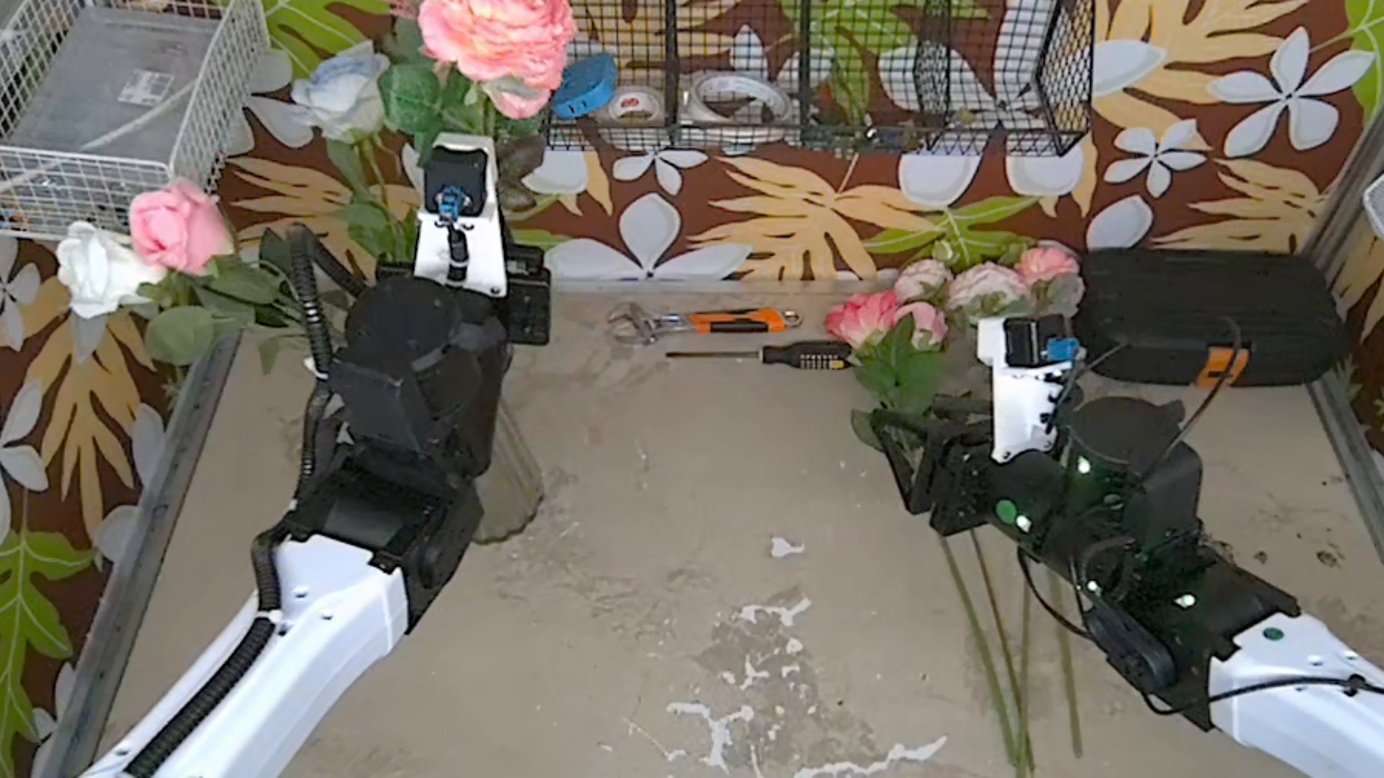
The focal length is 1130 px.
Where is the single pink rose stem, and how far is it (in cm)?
(923, 285), 117.4 cm
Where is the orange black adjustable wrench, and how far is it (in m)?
(637, 322), 1.182 m
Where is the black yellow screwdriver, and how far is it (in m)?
(834, 355), 1.143 m
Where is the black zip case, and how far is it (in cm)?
(1124, 302), 114.2 cm
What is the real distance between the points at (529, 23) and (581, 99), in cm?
39.8
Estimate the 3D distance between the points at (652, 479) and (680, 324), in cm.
19.4
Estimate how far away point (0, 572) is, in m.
0.89
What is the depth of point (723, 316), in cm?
119.6
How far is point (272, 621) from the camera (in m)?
0.51
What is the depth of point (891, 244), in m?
1.24
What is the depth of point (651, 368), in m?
1.17
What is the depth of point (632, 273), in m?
1.26
